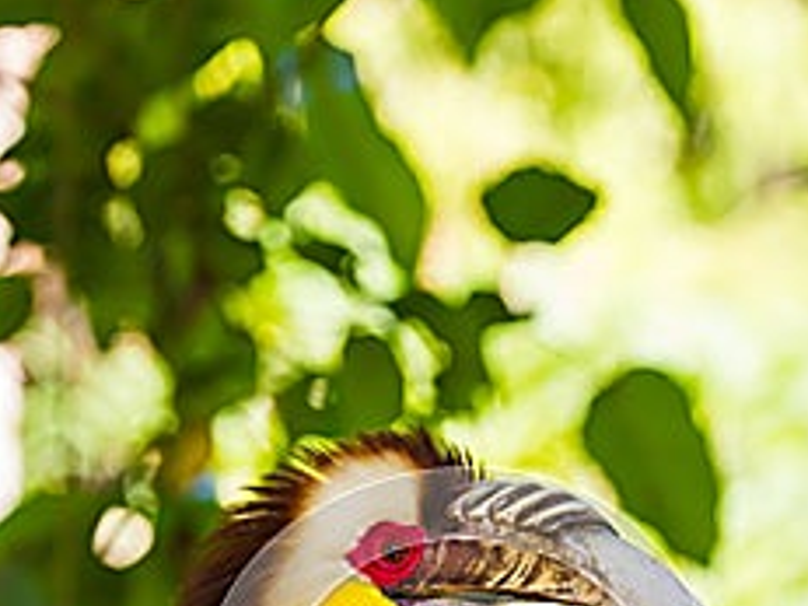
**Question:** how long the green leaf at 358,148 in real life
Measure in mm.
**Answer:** 125mm

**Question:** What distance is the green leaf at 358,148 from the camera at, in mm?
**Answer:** 2475mm

